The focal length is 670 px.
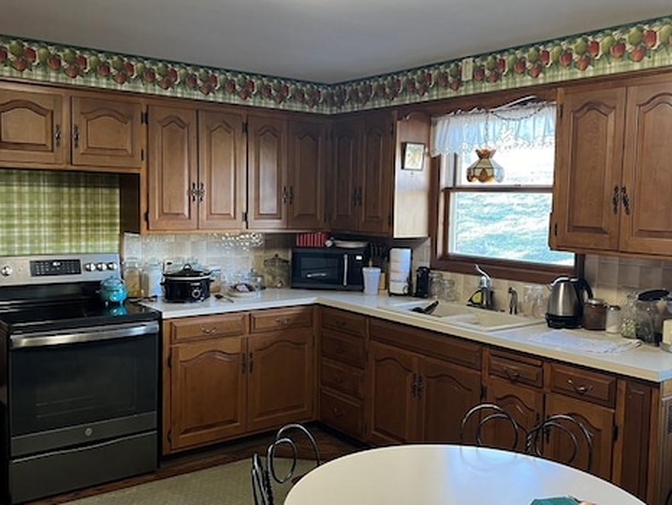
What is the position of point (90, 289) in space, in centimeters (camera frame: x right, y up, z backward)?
(-147, -22, -399)

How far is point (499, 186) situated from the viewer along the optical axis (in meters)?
3.87

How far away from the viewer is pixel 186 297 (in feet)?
13.0

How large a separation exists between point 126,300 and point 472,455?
8.25 ft

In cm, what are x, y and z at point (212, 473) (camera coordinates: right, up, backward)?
(-68, -121, -366)

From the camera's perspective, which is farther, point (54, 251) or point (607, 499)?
point (54, 251)

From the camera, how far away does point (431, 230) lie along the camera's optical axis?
4.25m

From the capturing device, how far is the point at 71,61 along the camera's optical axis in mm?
3586

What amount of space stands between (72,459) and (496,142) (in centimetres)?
281

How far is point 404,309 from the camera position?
12.8 ft

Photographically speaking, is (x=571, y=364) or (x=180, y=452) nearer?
(x=571, y=364)

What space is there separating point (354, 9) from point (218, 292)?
226cm

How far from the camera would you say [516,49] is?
340 centimetres

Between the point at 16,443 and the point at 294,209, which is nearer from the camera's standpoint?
the point at 16,443

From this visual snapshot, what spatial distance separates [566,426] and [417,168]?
1.89 metres

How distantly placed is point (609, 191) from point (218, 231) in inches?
91.4

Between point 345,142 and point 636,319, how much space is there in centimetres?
224

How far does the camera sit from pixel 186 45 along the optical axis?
349 cm

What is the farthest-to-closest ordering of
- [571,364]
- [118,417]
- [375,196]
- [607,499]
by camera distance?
[375,196], [118,417], [571,364], [607,499]

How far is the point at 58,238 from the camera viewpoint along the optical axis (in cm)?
392

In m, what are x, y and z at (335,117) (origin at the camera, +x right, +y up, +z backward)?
(-0.01, 0.93, -4.61)

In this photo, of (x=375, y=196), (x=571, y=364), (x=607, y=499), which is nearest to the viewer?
(x=607, y=499)

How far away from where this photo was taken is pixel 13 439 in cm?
322
